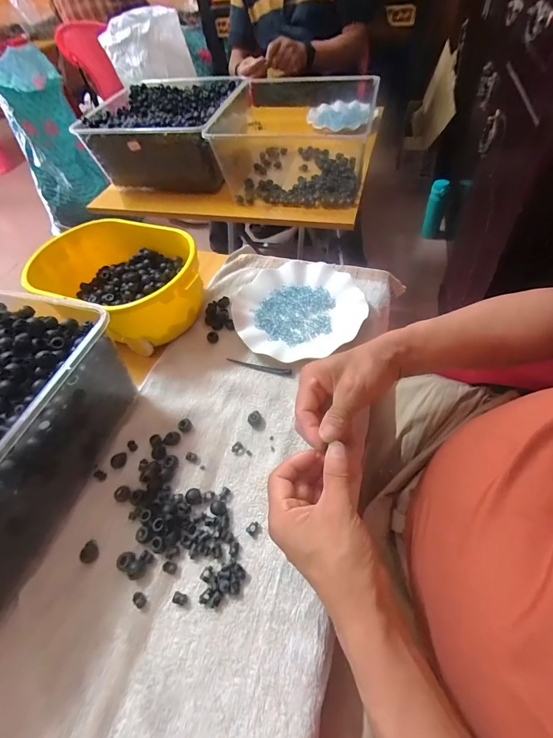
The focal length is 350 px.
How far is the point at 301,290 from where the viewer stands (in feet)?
1.706

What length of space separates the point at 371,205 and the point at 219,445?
1.595 metres

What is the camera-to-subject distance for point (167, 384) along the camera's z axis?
18.54 inches

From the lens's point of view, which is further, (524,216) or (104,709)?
(524,216)

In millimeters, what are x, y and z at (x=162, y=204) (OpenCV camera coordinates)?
(-245, -361, 747)

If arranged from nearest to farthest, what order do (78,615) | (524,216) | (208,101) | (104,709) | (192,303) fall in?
(104,709) < (78,615) < (192,303) < (524,216) < (208,101)

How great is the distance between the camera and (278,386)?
0.450 meters

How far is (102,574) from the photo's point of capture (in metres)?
0.365

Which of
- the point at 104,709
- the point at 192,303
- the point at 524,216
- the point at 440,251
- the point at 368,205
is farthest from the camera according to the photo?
the point at 368,205

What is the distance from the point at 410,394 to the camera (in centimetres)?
46.5

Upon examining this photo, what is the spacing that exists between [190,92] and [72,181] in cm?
77.9

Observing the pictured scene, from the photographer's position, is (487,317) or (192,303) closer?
(487,317)

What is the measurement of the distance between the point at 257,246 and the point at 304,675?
3.984ft

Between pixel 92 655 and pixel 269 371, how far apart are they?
30.9cm

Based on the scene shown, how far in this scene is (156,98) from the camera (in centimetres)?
78.0

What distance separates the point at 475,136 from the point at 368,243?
57.5 centimetres

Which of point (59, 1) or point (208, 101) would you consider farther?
point (59, 1)

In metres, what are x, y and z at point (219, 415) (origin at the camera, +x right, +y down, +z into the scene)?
(-0.067, 0.052, 0.440)

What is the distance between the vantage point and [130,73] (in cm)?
112.8

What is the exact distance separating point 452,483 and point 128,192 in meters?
0.837

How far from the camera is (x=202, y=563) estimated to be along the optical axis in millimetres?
355

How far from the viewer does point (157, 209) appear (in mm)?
746

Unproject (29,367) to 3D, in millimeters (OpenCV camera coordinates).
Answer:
(-236, -5, 357)
